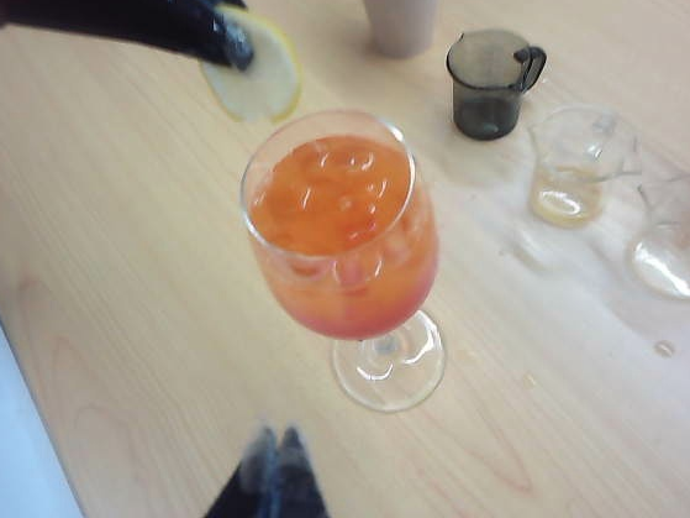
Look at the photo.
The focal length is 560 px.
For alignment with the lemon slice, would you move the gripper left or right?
Left

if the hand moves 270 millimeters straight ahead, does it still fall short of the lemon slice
No

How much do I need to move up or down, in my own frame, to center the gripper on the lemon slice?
16 millimeters up

